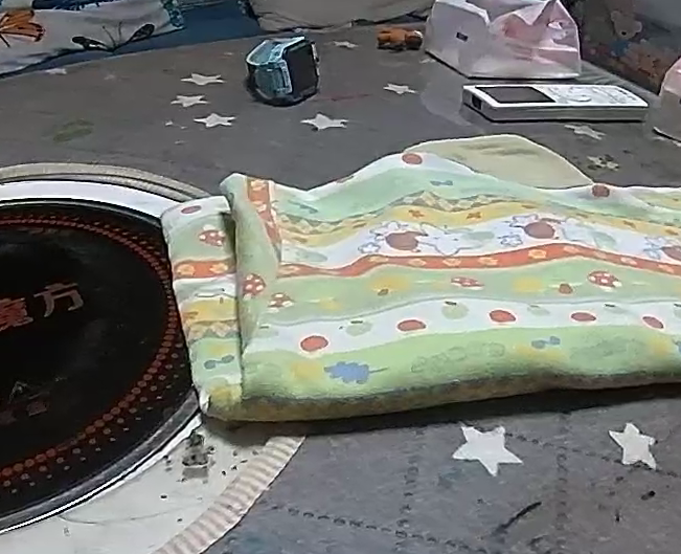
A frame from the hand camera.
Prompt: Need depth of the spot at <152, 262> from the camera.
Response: 0.352 m.

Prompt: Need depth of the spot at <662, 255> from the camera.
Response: 0.350 m.

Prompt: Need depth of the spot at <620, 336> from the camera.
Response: 0.279 m.

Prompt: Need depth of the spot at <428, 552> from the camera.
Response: 0.218 m.

